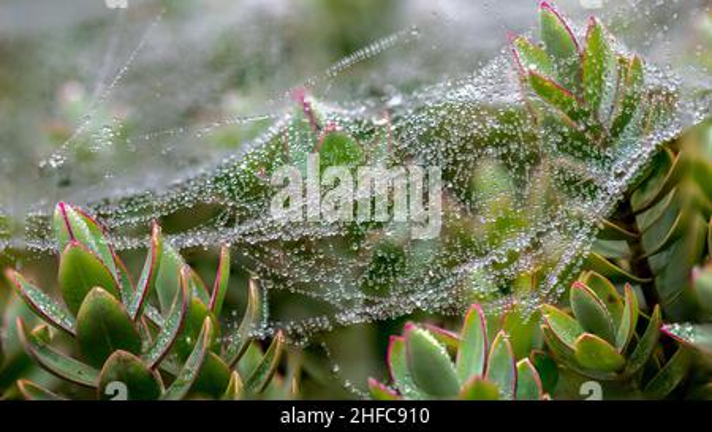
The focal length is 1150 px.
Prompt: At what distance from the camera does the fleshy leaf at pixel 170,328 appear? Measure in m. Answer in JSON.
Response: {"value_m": 0.263}

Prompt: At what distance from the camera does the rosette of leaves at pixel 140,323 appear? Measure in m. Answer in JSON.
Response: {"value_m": 0.271}

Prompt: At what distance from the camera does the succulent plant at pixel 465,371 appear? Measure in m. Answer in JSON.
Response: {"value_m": 0.245}

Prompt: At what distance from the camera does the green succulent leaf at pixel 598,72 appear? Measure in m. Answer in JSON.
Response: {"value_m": 0.284}

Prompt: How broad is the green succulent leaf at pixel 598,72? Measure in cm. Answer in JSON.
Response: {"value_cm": 0.8}

